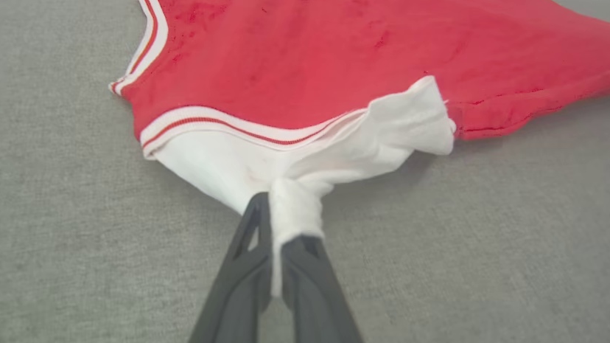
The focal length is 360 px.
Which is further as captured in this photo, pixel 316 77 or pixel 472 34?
pixel 472 34

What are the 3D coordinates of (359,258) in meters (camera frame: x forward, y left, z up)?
(0.182, -0.027, -0.043)

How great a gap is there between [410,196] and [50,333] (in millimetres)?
186

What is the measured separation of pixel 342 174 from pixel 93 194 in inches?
5.05

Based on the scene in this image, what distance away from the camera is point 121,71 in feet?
0.797

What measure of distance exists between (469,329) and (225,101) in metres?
0.180

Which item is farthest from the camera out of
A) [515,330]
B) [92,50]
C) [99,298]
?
[92,50]

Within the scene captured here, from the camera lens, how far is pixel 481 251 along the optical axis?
7.65 inches

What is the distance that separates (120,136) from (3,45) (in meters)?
0.147

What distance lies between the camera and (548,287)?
0.189 meters

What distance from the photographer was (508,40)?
315 millimetres

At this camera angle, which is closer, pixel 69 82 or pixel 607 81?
pixel 69 82

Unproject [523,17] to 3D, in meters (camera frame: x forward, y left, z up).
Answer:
(0.346, -0.206, 0.146)

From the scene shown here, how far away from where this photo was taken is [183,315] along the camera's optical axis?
0.506 ft

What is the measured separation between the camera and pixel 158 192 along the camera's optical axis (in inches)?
7.33

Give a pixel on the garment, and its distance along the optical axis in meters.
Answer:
(349, 34), 0.292 meters

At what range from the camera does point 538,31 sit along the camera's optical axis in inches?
12.79

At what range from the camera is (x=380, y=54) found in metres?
0.282
